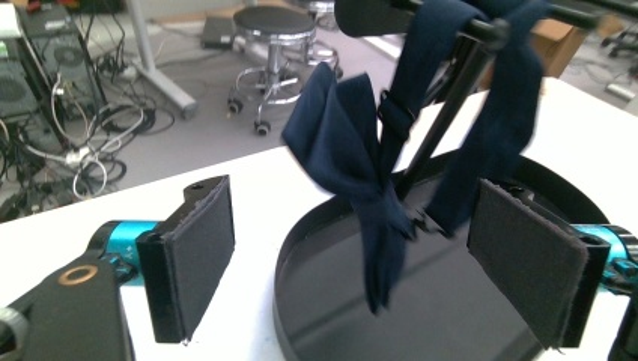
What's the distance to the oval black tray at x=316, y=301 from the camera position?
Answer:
Roughly 216 mm.
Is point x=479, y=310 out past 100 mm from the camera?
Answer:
yes
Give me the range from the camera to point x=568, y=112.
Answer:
Its depth is about 486 mm.
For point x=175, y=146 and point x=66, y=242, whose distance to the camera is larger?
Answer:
The more distant is point x=175, y=146.
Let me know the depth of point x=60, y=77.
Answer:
It's 1183 mm away.
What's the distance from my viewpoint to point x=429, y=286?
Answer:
I'd say 236 mm.
